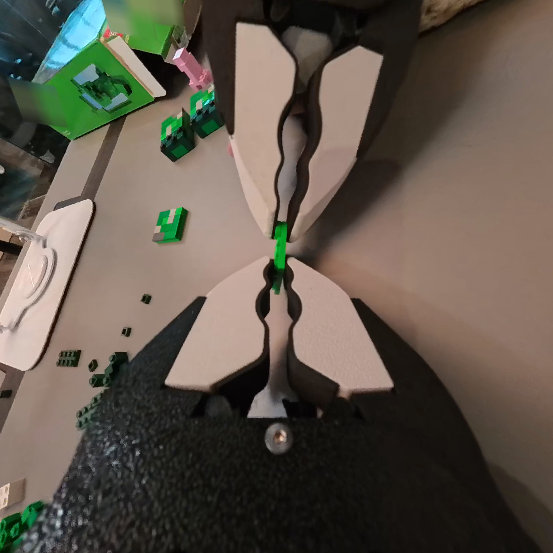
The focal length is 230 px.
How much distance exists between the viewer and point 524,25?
13.2cm

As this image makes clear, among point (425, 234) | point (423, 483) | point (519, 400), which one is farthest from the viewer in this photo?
point (425, 234)

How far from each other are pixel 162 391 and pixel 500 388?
127 mm

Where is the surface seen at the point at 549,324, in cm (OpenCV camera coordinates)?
(11.0, 1.9, 9.4)

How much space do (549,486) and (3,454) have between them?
42.7 centimetres

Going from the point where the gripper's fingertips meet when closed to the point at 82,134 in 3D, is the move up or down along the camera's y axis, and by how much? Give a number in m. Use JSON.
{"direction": "up", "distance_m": 0.252}

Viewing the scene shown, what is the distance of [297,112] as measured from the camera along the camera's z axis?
0.530 feet

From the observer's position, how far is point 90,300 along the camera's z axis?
25.5 centimetres

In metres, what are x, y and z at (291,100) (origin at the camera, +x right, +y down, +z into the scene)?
(0.007, -0.081, 0.107)

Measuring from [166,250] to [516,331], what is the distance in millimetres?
245

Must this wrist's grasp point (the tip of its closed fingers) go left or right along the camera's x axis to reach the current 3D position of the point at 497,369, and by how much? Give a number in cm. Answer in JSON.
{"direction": "right", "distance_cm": 9.2}

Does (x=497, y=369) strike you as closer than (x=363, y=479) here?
No

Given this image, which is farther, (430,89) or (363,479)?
(430,89)

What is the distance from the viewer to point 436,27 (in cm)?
15.7

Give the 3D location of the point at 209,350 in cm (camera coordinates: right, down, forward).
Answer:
(-2.1, 2.3, 7.3)

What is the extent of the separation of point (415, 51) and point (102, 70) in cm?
36.4

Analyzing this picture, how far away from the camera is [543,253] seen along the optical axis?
10.1 cm

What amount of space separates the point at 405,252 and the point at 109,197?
0.356m

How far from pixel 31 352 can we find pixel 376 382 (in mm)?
380

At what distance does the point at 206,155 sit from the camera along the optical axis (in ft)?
0.779

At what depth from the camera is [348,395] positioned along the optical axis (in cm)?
6.2

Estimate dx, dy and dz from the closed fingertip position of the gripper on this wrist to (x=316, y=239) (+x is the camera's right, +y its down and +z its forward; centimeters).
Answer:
(2.5, -1.5, 0.9)

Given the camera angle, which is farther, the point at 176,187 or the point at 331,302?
the point at 176,187

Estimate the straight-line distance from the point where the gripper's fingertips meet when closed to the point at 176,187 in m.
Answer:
0.170

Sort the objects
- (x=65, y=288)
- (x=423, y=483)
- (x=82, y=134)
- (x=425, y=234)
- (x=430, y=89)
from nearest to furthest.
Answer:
(x=423, y=483), (x=425, y=234), (x=430, y=89), (x=65, y=288), (x=82, y=134)

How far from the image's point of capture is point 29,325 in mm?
292

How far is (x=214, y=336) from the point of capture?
78mm
